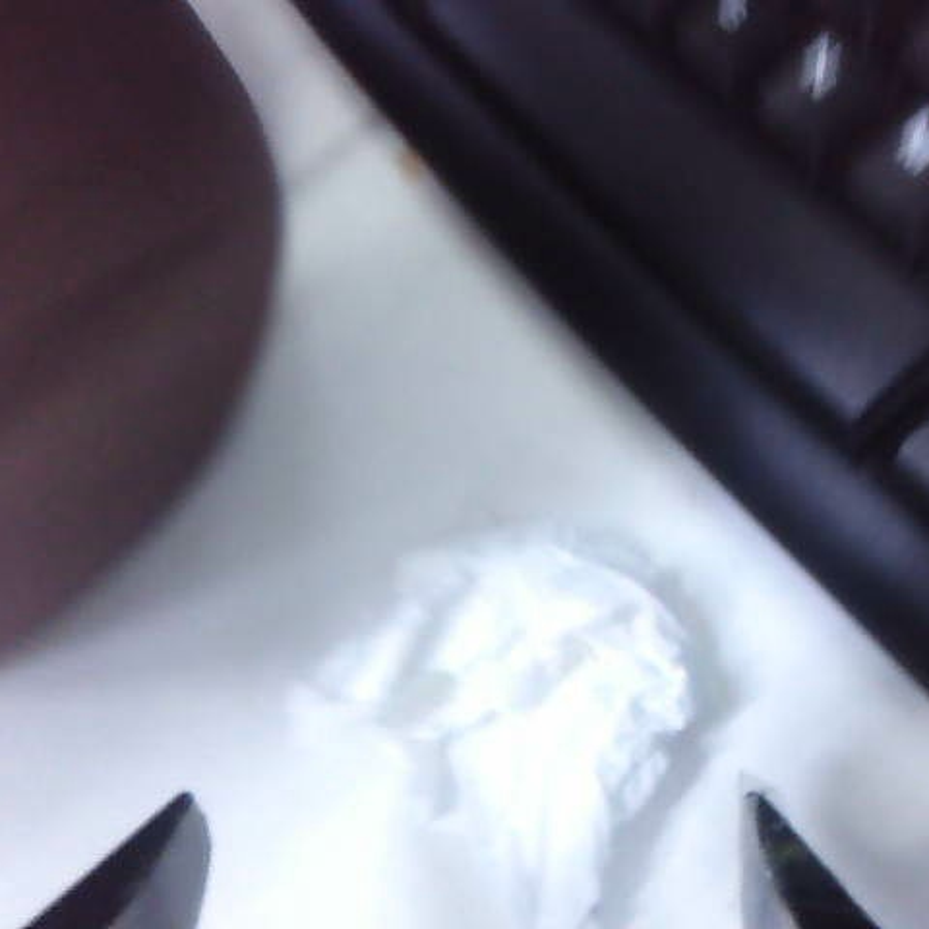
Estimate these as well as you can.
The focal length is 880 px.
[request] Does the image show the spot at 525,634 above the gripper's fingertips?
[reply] yes
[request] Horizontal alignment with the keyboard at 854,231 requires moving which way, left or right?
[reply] right
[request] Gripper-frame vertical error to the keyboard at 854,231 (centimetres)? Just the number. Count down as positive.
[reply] -4.5
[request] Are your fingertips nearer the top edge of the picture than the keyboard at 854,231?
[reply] no
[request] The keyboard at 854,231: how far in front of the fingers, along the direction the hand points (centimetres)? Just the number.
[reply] 5.9
